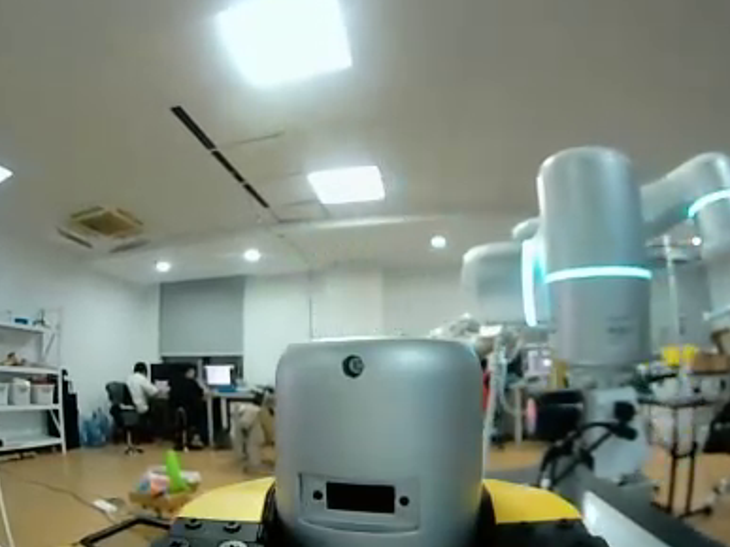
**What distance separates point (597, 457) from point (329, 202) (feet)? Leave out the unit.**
12.4

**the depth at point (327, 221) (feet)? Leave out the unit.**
14.0

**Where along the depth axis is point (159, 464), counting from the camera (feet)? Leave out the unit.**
11.4

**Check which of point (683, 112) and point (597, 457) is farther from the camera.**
point (683, 112)

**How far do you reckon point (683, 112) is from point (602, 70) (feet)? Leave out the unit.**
2.9

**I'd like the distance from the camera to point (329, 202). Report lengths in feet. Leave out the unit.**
12.8

